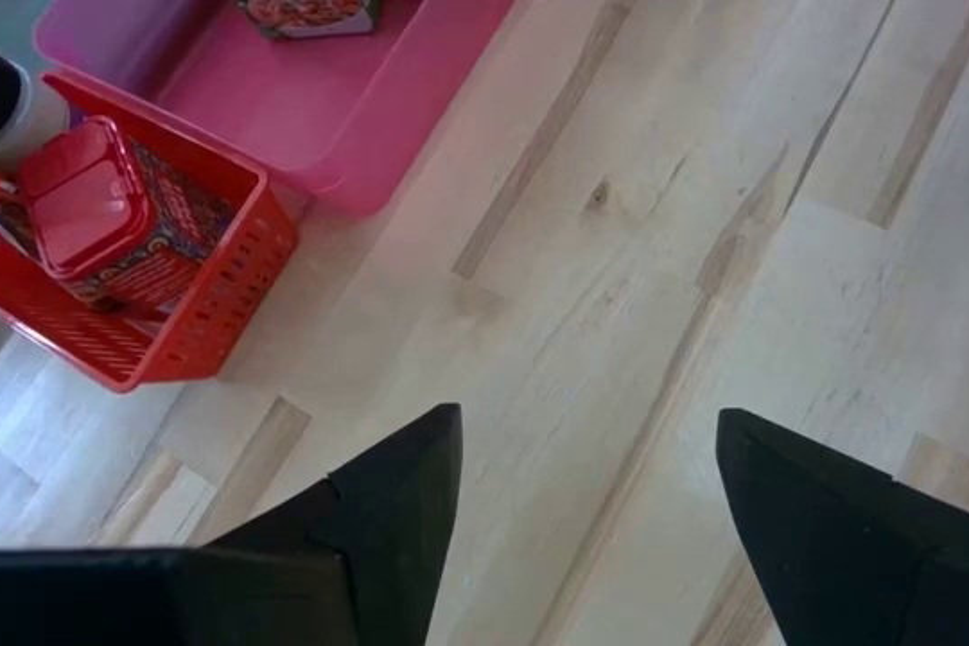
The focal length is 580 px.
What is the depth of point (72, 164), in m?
0.238
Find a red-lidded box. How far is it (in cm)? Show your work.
Pixel: (128, 221)
Edges: (64, 283), (154, 155)
Apparent size = sqrt((154 - 64)**2 + (283 - 155)**2) = 156 px
Physical size ~ 6.7 cm
Distance from the camera = focal length * physical size / apparent size = 580 * 6.7 / 156 = 24.9 cm
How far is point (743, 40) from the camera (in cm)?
30.1
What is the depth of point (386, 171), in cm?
29.1
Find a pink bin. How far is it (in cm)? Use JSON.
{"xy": [327, 106], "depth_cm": 32.9}
